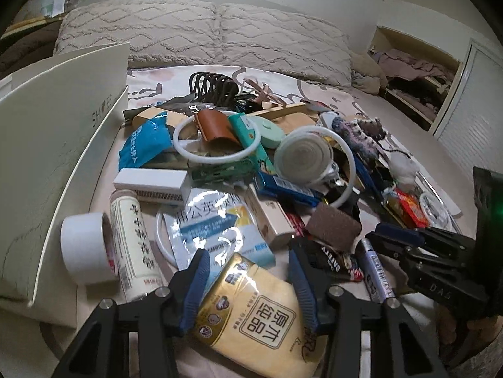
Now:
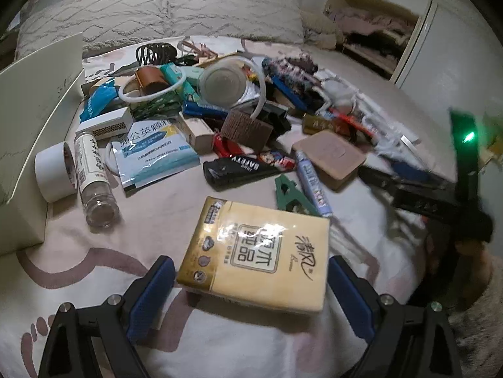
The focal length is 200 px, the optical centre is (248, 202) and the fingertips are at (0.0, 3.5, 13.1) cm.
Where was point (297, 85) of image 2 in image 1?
[369, 159]
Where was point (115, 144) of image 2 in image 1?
[168, 220]
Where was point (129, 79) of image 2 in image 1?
[186, 121]
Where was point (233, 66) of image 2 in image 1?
[319, 138]
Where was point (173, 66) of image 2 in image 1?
[244, 117]
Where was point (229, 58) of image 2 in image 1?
[308, 121]
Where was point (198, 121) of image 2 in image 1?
[275, 206]
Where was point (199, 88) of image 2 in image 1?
[273, 154]
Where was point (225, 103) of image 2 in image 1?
[302, 179]
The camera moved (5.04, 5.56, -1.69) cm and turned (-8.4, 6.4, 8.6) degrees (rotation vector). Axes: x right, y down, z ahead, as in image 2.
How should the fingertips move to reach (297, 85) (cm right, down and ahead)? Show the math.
In image 1: (369, 159)
Lens distortion: too large to triangulate
Depth by eye ≈ 24.0 cm
Right of the camera ≈ 6.9 cm
Down from the camera ≈ -16.6 cm
Offset = (right, down, depth) - fingertips = (6.9, -16.6, 24.0) - (0.0, 3.5, 13.1) = (6.9, -20.1, 10.9) cm
Between the fingers? no
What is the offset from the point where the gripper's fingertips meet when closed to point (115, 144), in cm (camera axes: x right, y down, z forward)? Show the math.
In image 1: (168, 220)
Lens distortion: too large to triangulate
Depth by eye ≈ 15.1 cm
Right of the camera ≈ -12.6 cm
Down from the camera ≈ -5.5 cm
Offset = (right, down, depth) - fingertips = (-12.6, -5.5, 15.1) - (0.0, 3.5, 13.1) = (-12.6, -9.0, 2.0) cm
Between the fingers? no
